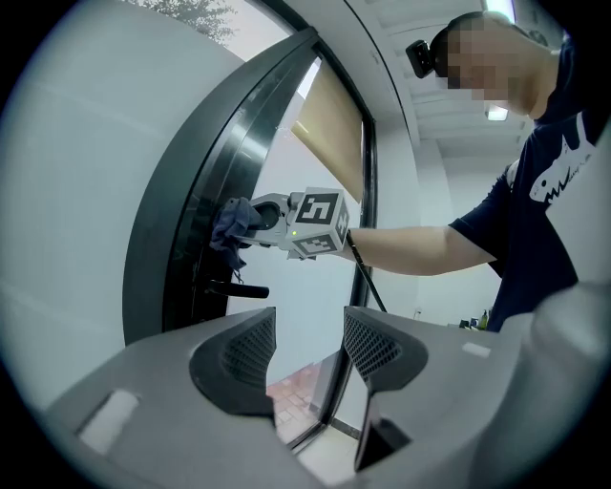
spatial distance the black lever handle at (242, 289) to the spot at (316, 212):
7.3 inches
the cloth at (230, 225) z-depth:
8.0 inches
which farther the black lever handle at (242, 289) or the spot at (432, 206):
the spot at (432, 206)
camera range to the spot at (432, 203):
41.8 inches
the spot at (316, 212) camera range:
7.0 inches
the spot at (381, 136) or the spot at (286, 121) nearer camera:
the spot at (286, 121)
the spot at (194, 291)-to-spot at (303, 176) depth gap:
9.9 inches
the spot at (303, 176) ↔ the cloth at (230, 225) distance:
12.7 inches
